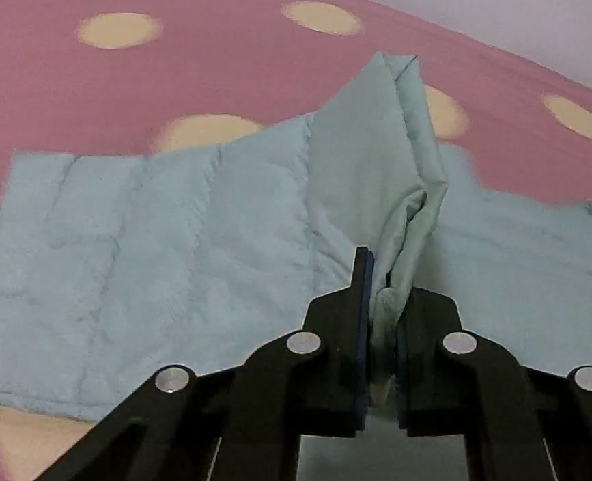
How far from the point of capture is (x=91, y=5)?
536mm

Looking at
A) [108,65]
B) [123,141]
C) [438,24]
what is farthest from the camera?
[438,24]

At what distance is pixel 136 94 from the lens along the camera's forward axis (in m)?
0.424

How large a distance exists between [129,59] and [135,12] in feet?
0.471

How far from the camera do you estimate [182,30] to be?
0.522 meters

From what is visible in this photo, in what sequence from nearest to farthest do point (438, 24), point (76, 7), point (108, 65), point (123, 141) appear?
point (123, 141), point (108, 65), point (76, 7), point (438, 24)

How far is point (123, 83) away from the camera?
0.431m

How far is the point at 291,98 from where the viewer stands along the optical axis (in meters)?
0.458

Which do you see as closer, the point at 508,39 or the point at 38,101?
the point at 38,101

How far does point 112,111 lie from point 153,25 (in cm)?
20.4

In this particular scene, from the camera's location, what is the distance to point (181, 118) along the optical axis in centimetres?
41.2

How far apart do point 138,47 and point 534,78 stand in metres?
0.607

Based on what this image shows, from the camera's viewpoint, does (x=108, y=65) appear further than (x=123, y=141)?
Yes

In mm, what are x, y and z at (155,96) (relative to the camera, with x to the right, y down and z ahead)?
(-159, -147, 426)

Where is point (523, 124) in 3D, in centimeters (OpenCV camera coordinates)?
(29.8, -14.8, 48.5)

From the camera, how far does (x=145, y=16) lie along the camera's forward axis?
0.536m

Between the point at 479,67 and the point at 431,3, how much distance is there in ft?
0.511

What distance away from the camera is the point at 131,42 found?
48.5 cm

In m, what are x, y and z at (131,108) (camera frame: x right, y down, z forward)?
(-0.179, -0.129, 0.408)

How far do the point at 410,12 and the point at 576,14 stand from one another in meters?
0.298

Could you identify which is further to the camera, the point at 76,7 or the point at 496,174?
the point at 76,7

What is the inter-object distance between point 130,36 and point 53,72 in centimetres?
12.8

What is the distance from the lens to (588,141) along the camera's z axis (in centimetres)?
49.0
